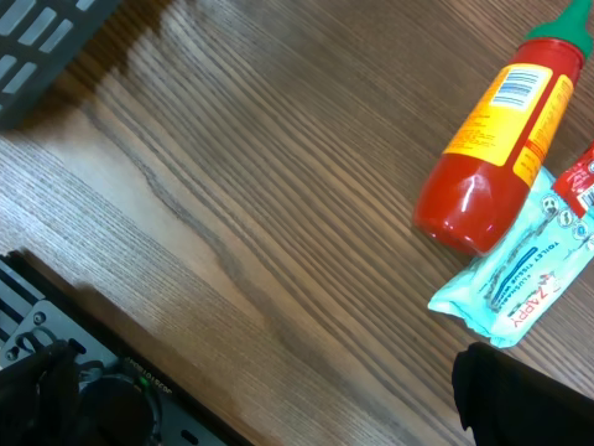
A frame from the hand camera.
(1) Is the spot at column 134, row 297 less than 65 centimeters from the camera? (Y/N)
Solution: Y
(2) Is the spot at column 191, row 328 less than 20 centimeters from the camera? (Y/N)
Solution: N
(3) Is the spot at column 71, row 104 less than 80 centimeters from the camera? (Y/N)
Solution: Y
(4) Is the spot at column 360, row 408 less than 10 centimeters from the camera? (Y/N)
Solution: N
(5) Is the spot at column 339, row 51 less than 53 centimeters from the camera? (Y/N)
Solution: Y
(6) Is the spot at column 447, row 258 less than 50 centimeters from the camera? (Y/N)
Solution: Y
